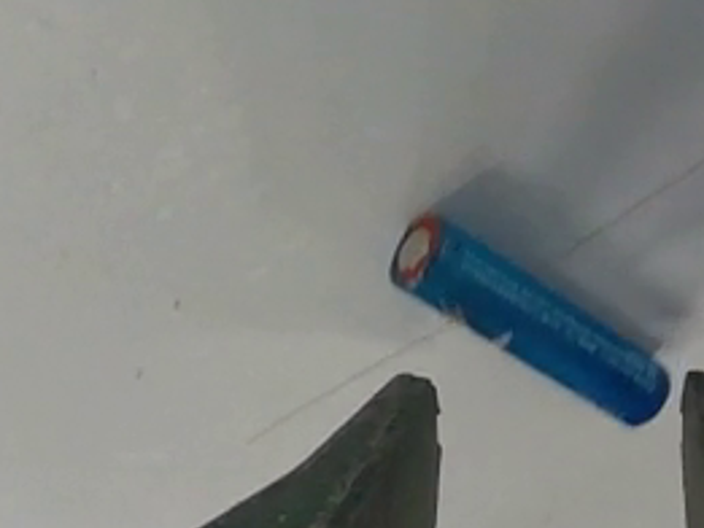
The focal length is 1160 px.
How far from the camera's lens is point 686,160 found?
13.8 cm

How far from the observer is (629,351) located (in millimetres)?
156

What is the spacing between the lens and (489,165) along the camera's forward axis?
0.140 meters

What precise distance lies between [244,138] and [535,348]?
1.80 inches

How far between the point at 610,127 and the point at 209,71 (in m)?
0.046

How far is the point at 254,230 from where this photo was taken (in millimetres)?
149

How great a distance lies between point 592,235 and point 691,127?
21 millimetres

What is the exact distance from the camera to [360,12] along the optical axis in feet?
0.416

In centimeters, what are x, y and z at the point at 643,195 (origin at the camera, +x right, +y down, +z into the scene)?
(3.7, -0.9, 14.2)

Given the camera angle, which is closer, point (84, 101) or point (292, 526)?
point (292, 526)

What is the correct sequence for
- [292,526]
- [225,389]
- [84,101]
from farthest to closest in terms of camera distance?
[225,389] > [84,101] > [292,526]

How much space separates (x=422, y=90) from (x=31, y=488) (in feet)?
0.317

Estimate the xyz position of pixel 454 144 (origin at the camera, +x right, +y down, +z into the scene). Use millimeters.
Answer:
(13, -14, 138)

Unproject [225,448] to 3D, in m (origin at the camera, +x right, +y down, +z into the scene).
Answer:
(-0.018, 0.028, 0.181)

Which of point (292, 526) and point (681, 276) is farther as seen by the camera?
point (681, 276)

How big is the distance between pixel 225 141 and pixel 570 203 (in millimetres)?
42

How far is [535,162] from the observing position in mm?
139

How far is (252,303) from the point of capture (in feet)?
0.521

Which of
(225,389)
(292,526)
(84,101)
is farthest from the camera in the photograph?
(225,389)

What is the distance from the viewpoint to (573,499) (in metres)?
0.188

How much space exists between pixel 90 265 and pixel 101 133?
0.022 metres

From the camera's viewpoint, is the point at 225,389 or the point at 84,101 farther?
the point at 225,389

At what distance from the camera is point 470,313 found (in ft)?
0.486
